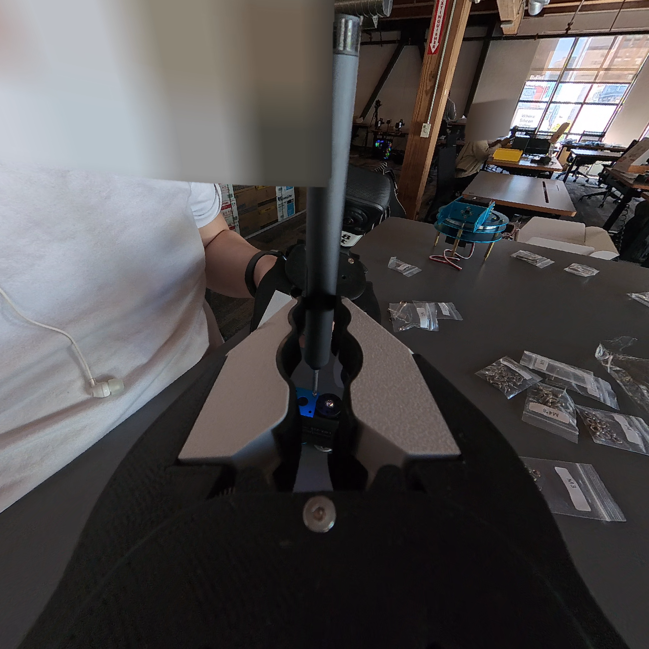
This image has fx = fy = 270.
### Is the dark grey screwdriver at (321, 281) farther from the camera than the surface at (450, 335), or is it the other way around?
the surface at (450, 335)

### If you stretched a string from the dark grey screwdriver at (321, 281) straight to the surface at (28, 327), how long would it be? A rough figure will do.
around 197mm

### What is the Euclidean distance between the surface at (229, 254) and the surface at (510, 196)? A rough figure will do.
around 2580mm

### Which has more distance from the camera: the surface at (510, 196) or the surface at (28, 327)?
the surface at (510, 196)

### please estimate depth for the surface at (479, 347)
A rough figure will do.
around 329mm

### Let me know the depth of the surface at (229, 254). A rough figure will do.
around 361mm

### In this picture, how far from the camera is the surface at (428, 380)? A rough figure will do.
around 84mm

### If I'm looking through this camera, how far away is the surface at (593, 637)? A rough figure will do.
around 40mm

